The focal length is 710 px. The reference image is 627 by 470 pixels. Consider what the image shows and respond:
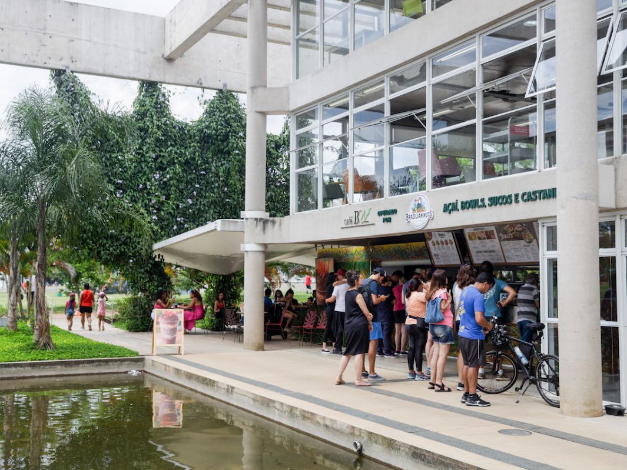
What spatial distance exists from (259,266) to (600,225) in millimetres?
9072

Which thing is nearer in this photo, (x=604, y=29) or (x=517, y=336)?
(x=604, y=29)

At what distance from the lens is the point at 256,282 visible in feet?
53.3

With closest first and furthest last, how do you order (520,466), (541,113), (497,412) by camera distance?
1. (520,466)
2. (497,412)
3. (541,113)

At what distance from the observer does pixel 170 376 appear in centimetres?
1279

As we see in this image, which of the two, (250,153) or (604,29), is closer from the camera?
(604,29)

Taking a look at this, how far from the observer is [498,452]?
253 inches

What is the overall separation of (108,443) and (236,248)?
11580 mm

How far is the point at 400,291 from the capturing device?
13.6 m

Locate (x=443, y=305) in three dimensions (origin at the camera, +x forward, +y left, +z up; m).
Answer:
(9.74, -1.79, -0.97)

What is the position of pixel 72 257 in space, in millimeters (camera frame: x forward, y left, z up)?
(24693, 8474, -806)

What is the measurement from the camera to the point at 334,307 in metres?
13.9

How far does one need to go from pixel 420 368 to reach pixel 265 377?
252 cm

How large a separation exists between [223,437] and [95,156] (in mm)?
8980

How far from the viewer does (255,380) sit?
36.1 ft

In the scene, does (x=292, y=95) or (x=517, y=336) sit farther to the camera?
(x=292, y=95)

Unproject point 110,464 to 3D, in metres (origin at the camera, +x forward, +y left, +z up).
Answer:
(6.95, 2.01, -2.27)

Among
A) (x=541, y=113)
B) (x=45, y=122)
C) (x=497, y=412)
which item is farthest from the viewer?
(x=45, y=122)

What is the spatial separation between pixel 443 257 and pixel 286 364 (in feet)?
12.7

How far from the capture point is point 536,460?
6181 millimetres

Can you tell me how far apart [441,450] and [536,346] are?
3.55 m

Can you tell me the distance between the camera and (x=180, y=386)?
12058 mm

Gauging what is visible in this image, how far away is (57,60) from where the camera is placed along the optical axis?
72.3 feet
